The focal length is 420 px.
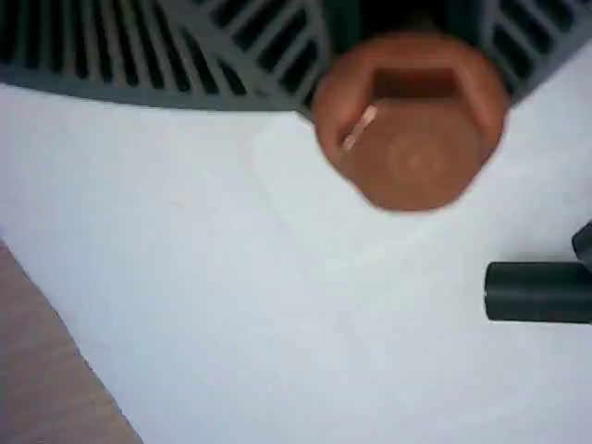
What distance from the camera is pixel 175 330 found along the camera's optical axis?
214 mm

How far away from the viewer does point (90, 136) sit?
229 mm

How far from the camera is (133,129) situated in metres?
0.234

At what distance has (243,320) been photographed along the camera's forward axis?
22.6cm

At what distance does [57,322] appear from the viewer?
198mm

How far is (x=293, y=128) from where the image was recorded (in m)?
0.236

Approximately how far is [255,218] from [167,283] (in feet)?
0.193

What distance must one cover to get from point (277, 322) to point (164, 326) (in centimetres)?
5.9

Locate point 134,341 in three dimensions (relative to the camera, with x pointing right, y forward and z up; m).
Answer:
(-0.074, 0.207, -0.061)

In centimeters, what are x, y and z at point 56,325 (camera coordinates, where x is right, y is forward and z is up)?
(-10.7, 19.8, -5.1)

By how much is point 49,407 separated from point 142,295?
61 millimetres

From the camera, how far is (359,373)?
0.235 meters

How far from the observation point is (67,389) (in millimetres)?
191

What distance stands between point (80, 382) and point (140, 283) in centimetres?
5.1
